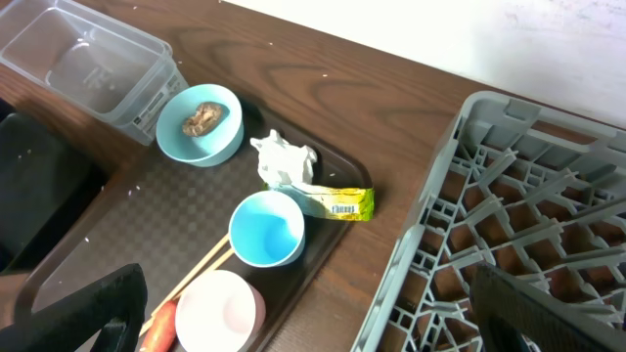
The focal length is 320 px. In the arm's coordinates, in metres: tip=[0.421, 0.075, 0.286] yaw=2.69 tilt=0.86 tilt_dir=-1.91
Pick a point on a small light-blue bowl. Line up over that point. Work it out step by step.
Small light-blue bowl: at (205, 151)
Going straight down, the gripper lands at: (343, 309)
Gap right in the image ≈ -0.190 m
Gap up in the image ≈ 0.209 m
Image right, in the arm's axes = (cos(yaw), sin(yaw)) = (cos(2.69), sin(2.69)) = (-0.900, 0.436)
Image up, in the arm's axes = (-sin(yaw), cos(yaw)) = (-0.436, -0.900)
Move = gap right * image right + gap up * image up = -0.190 * (-0.900, 0.436) + 0.209 * (-0.436, -0.900) = (0.080, -0.271) m
Goal = tip + move = (0.421, 0.075) + (0.080, -0.271) = (0.501, -0.196) m
Length of the move = sqrt(0.080^2 + (-0.271)^2) = 0.283 m
Lined up before moving (within 0.02 m)? 0.283 >= 0.02, so no
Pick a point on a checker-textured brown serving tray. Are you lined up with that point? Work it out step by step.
Checker-textured brown serving tray: at (155, 224)
Going straight down, the gripper lands at: (343, 309)
Gap right in the image ≈ -0.249 m
Gap up in the image ≈ 0.103 m
Image right, in the arm's axes = (cos(yaw), sin(yaw)) = (cos(2.69), sin(2.69)) = (-0.900, 0.436)
Image up, in the arm's axes = (-sin(yaw), cos(yaw)) = (-0.436, -0.900)
Move = gap right * image right + gap up * image up = -0.249 * (-0.900, 0.436) + 0.103 * (-0.436, -0.900) = (0.179, -0.201) m
Goal = tip + move = (0.421, 0.075) + (0.179, -0.201) = (0.600, -0.126) m
Length of the move = sqrt(0.179^2 + (-0.201)^2) = 0.269 m
Lined up (within 0.02 m)? 0.269 >= 0.02, so no
